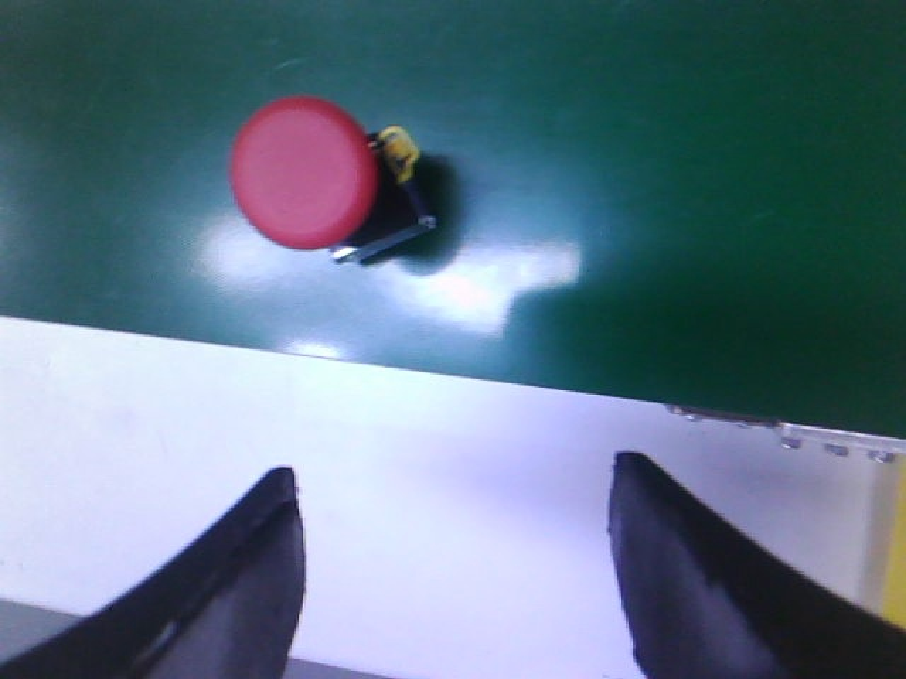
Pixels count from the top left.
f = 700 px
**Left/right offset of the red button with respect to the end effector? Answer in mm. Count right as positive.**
-39

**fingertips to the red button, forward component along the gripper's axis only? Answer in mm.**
73

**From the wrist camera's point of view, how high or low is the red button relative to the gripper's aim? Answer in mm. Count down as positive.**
-46

